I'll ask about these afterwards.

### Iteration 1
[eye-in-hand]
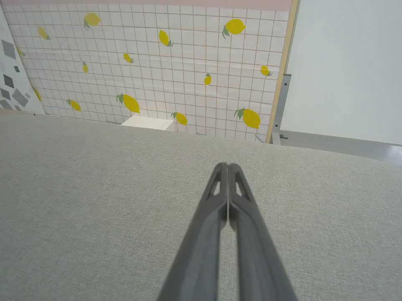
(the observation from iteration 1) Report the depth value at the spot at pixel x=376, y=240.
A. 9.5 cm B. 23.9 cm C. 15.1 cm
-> B

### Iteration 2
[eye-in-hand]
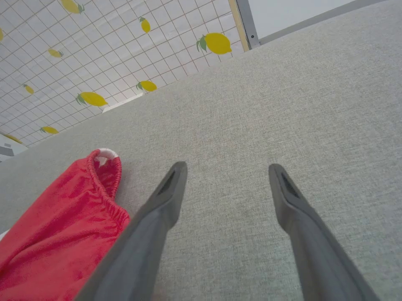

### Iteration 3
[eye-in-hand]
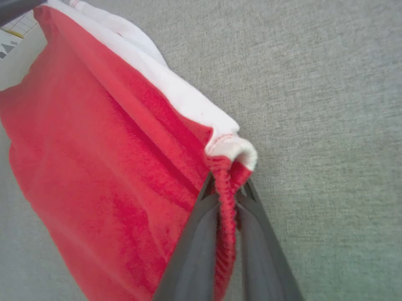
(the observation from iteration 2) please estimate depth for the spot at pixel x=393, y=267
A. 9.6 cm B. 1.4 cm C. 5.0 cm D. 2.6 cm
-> A
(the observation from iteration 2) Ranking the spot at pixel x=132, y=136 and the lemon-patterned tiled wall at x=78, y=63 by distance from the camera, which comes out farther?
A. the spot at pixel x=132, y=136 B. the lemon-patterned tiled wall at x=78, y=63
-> B

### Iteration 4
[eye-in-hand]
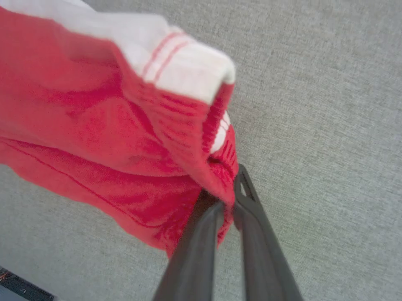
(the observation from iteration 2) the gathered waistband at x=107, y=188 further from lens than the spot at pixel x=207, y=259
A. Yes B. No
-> A
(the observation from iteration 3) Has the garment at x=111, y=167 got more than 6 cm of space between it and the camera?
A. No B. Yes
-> B

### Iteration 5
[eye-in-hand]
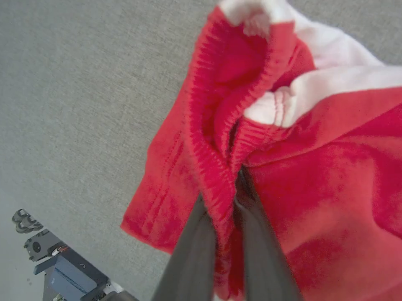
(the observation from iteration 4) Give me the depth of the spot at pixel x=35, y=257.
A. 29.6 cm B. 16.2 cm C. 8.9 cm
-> B
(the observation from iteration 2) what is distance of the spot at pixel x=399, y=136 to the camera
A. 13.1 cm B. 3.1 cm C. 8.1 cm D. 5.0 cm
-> A
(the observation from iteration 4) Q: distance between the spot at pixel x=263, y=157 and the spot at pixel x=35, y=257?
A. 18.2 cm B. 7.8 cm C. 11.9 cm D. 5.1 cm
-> A
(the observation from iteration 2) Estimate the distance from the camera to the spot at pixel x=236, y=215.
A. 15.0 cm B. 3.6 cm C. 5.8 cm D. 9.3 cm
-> A
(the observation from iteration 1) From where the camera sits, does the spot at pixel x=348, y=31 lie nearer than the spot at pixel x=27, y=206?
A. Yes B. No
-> B
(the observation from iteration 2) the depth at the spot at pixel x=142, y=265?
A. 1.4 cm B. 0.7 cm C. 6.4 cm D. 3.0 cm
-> C
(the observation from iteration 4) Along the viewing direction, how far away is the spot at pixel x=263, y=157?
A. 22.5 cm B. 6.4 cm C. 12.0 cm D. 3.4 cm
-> C
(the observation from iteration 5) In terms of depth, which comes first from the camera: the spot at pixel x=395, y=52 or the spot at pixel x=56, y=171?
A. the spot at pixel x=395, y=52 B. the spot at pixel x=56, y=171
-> A
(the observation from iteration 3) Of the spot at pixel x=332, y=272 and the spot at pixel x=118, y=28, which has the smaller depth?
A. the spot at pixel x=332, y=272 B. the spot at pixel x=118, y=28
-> A
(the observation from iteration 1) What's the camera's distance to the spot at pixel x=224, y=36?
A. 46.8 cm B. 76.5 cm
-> B
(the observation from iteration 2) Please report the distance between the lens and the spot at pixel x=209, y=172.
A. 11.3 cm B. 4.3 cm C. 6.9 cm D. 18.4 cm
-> D
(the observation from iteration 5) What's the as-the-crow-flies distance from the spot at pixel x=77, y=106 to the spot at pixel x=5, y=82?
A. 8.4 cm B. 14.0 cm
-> A
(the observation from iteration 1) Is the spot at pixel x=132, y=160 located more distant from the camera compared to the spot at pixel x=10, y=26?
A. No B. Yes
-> A
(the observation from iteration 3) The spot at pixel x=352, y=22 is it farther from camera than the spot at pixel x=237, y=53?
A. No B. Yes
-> A
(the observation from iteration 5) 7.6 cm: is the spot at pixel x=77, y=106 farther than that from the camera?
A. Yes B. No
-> A
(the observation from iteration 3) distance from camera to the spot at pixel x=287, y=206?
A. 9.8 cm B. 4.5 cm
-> A
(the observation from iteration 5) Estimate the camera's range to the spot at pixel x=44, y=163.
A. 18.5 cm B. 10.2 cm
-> A
